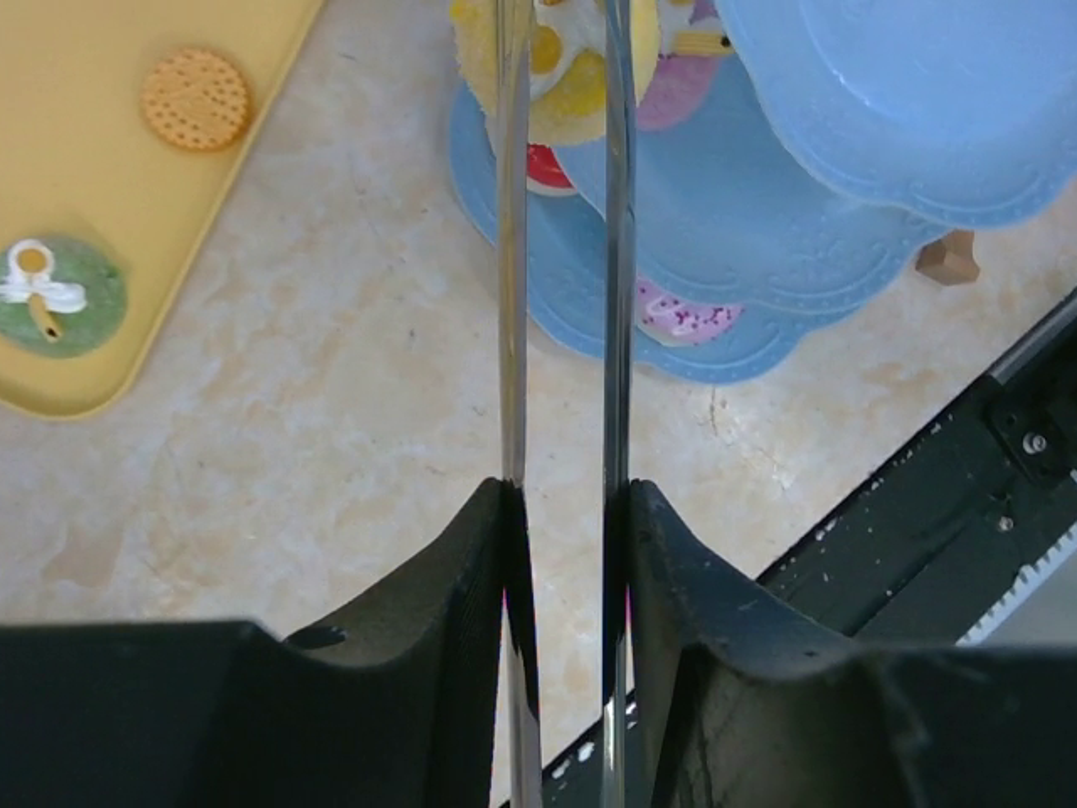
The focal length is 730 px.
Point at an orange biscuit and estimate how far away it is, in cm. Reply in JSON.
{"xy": [196, 98], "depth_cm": 34.0}
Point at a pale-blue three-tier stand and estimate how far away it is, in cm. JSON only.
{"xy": [921, 100], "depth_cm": 20.2}
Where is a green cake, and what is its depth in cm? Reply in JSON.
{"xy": [53, 295], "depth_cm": 31.1}
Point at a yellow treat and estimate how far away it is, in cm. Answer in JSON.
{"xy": [571, 85], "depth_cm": 17.0}
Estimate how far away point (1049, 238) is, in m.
0.456
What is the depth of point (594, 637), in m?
0.406
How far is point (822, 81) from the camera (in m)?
0.195
